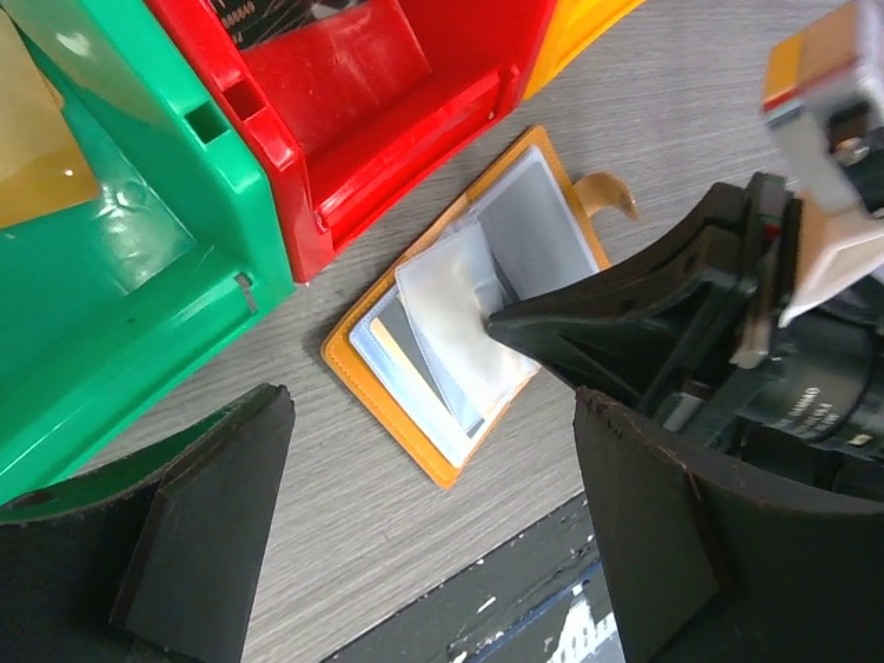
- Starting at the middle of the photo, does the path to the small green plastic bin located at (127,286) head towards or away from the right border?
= away from
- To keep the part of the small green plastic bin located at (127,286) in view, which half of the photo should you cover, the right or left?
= right
